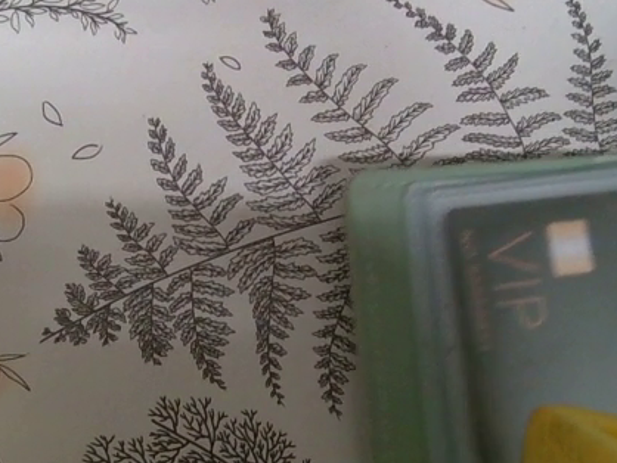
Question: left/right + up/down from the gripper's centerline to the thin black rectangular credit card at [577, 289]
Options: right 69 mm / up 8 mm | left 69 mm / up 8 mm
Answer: right 69 mm / up 8 mm

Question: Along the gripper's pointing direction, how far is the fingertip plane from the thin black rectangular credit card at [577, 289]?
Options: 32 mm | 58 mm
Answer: 32 mm

